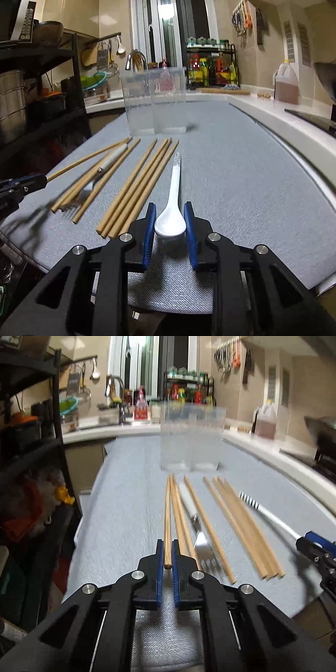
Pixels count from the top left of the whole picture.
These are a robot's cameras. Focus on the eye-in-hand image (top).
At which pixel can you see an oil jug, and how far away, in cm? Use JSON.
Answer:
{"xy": [286, 82], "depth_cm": 55.2}

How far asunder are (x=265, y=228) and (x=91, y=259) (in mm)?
146

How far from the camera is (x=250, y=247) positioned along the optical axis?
0.109 m

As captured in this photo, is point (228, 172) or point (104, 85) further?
point (104, 85)

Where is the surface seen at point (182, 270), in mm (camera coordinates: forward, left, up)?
(102, -11, -77)

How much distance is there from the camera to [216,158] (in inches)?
9.67

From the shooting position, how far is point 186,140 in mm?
319

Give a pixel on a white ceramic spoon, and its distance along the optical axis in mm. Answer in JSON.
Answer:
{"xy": [172, 214], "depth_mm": 113}

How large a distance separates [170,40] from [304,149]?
57.57 inches

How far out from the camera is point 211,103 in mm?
697

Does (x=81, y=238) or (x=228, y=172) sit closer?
(x=81, y=238)

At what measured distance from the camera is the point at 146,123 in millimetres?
369

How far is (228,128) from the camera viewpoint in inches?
14.62

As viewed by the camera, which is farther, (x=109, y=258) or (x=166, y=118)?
(x=166, y=118)

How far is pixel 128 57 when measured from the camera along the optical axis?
0.886m

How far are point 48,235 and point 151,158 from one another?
192mm

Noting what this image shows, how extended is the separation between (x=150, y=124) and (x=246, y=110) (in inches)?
13.43

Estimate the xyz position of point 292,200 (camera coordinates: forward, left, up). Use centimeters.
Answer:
(14.4, -15.0, -3.8)

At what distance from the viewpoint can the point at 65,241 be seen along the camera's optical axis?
4.89 inches
